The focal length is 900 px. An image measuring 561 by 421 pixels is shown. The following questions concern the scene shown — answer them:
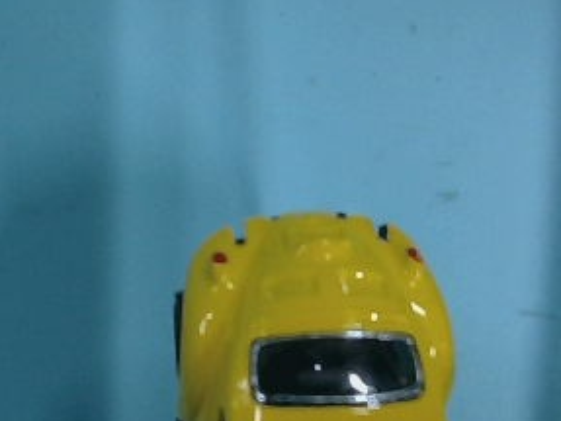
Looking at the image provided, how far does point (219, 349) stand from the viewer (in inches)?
5.63

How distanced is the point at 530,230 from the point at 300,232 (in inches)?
3.08

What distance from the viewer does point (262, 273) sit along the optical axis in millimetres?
145

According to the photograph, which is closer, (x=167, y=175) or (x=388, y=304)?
(x=388, y=304)

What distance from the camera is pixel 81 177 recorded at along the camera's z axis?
0.653ft

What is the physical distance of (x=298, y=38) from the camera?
0.20 meters

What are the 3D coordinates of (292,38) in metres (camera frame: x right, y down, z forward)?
(0.003, -0.038, 0.198)

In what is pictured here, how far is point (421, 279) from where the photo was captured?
0.491 feet

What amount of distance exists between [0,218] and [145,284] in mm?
35

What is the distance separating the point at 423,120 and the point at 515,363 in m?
0.06

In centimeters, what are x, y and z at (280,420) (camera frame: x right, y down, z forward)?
(0.0, 3.1, 13.2)

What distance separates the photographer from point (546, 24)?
0.660 feet

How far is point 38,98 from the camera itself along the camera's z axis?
19.6 centimetres

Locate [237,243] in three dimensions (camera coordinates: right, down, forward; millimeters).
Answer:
(-7, 6, 153)

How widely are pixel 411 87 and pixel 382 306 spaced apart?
0.243 feet

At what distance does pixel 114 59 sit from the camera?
0.644ft

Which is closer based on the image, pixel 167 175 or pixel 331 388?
pixel 331 388

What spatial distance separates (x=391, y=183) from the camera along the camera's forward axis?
20.3 centimetres

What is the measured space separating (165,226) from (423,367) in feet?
0.27

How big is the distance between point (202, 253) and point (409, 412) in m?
0.04
